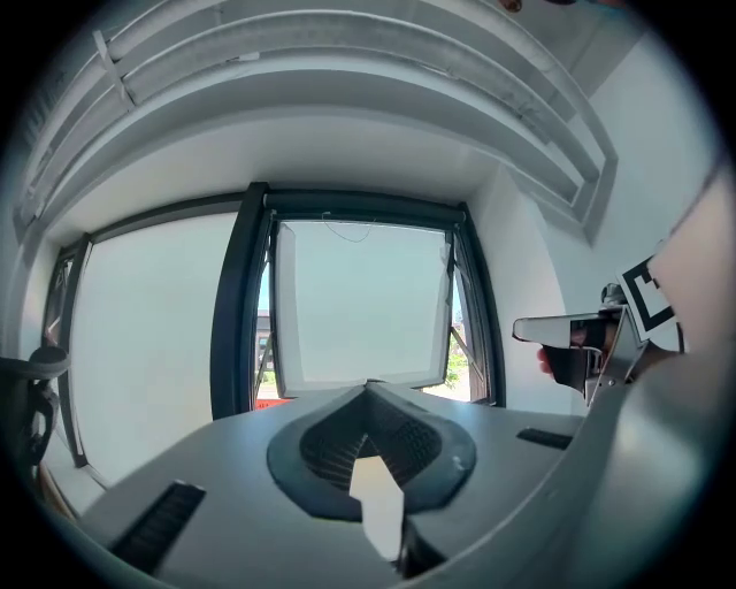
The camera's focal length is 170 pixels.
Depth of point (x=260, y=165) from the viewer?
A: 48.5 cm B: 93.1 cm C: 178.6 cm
A
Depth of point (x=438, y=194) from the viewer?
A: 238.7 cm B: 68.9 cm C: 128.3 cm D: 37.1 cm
B
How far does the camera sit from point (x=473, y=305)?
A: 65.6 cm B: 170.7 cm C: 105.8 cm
A
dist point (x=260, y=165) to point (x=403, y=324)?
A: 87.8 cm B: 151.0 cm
A
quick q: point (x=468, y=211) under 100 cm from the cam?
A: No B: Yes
B
